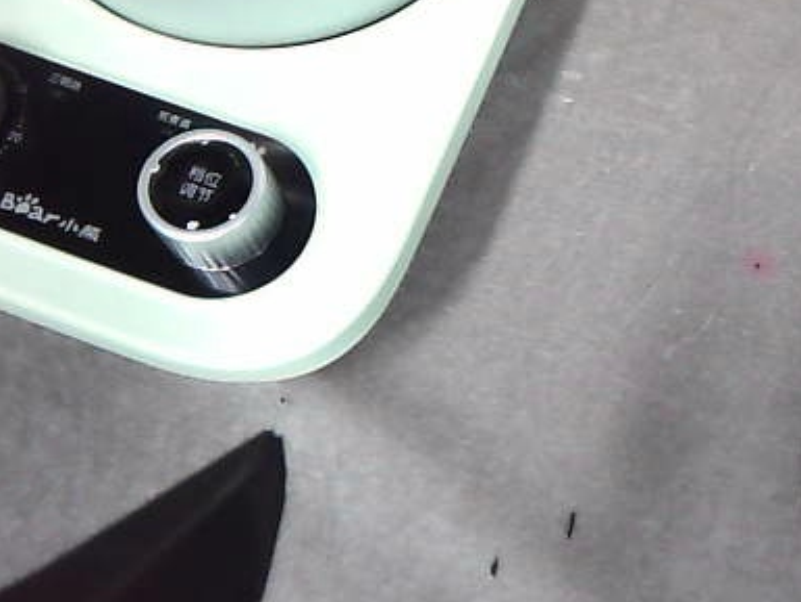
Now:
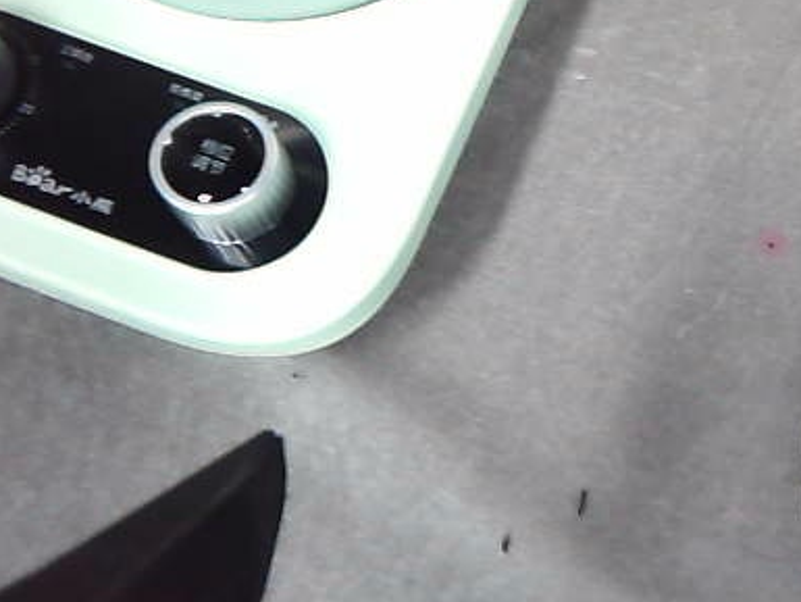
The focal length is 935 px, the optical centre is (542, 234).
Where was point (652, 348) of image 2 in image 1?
[639, 370]
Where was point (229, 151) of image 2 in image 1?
[217, 178]
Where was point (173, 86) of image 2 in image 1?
[162, 113]
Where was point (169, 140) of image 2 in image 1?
[157, 168]
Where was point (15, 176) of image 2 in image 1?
[3, 204]
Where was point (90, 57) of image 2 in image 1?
[78, 85]
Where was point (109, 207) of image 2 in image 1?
[96, 234]
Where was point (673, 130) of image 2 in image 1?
[659, 152]
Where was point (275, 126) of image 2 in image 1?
[263, 152]
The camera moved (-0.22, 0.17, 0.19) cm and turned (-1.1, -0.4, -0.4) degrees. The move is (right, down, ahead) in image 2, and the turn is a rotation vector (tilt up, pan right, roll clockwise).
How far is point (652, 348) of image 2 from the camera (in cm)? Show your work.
Same point in image 1: (639, 370)
Lens distortion: small
Corrected for the turn = (639, 370) rotated by (1.1, 0.4, 0.4) degrees = (644, 353)
Shift in x = 644 - 652 = -8 px, too small to triangulate
Depth ≈ 30.8 cm
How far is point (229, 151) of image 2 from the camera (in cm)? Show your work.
Same point in image 1: (217, 178)
Lens distortion: small
Corrected for the turn = (217, 178) rotated by (1.1, 0.4, 0.4) degrees = (224, 158)
Shift in y = 158 - 151 = 7 px, too small to triangulate
Depth ≈ 24.6 cm
